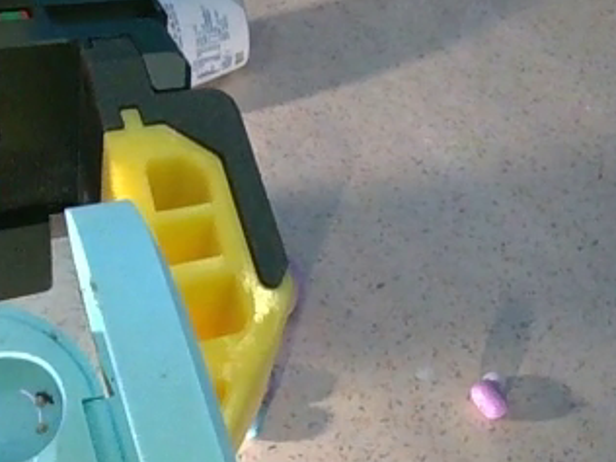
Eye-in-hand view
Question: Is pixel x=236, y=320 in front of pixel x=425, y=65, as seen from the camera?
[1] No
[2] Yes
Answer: [2] Yes

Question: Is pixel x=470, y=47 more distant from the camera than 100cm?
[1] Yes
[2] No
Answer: [2] No

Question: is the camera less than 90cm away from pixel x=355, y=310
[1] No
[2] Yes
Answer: [2] Yes

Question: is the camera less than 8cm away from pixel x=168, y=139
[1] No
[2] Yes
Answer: [1] No

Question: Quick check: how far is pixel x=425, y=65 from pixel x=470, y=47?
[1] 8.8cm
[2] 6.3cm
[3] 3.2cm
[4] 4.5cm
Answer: [4] 4.5cm

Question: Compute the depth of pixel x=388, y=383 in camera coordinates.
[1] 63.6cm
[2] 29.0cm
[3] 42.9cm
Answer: [3] 42.9cm

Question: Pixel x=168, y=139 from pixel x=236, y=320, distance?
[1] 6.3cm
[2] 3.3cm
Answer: [2] 3.3cm

